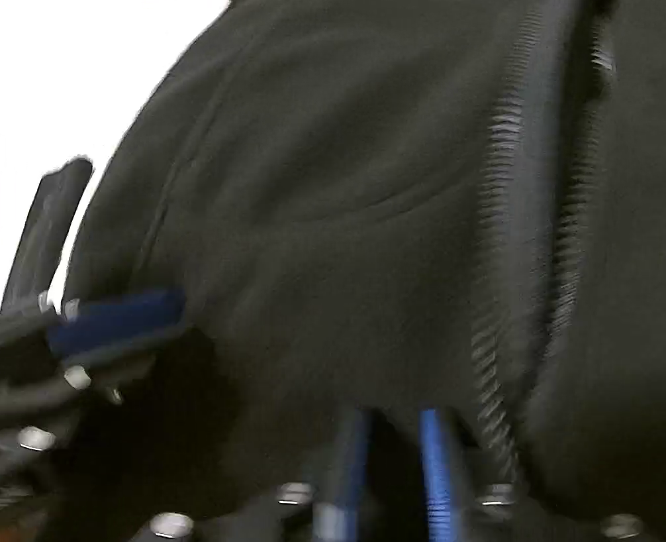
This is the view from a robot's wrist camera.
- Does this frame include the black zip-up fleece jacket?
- yes
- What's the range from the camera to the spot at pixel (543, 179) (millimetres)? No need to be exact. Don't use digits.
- one hundred twelve millimetres
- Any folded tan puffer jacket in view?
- no
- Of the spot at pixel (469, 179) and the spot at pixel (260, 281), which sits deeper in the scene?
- the spot at pixel (260, 281)
